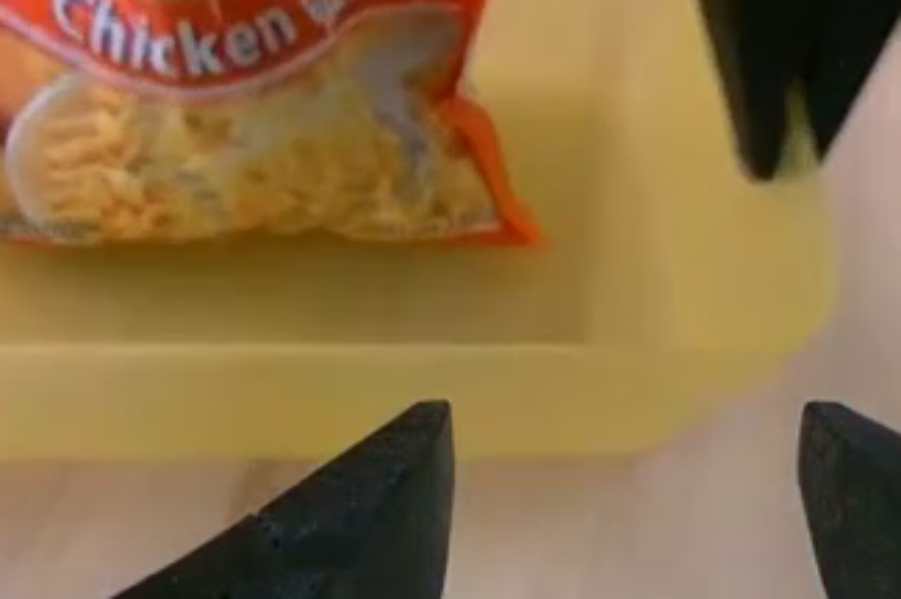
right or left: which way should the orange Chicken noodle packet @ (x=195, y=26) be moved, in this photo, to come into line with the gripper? Right
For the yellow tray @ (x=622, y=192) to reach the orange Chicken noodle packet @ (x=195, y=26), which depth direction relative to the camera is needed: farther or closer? Closer
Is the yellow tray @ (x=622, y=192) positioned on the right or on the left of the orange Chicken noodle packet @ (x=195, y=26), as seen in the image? Right
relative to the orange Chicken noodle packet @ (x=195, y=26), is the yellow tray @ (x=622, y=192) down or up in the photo Down
